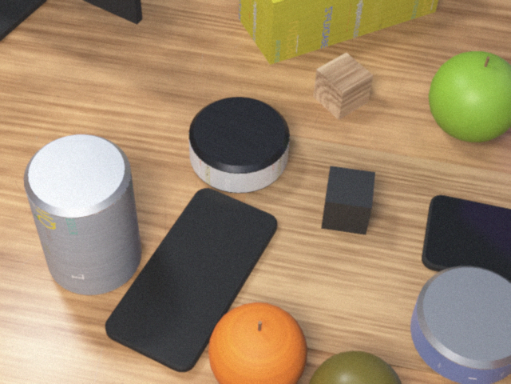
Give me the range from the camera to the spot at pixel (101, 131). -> It's roughly 77.3 centimeters from the lens.
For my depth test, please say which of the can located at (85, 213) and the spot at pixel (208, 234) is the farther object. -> the spot at pixel (208, 234)
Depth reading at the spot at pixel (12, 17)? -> Maybe 84.6 centimeters.
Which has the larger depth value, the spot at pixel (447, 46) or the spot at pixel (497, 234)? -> The farther one is the spot at pixel (447, 46).
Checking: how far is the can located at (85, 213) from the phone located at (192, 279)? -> approx 11.9 centimeters
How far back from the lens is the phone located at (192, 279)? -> It's roughly 67.1 centimeters from the lens.
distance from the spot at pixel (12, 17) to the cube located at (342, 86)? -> It's about 33.1 centimeters.
